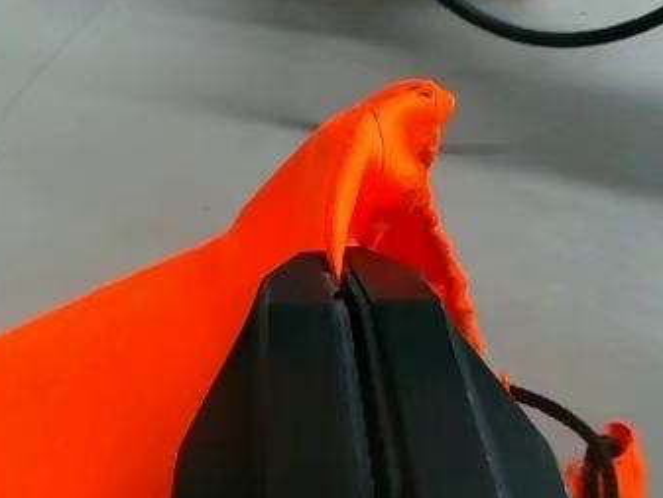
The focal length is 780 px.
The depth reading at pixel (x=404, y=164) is 12.2 cm.
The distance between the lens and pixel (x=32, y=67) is 29.1 cm.
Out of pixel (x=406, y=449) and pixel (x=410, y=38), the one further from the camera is pixel (x=410, y=38).
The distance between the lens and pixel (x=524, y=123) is 27.6 cm.
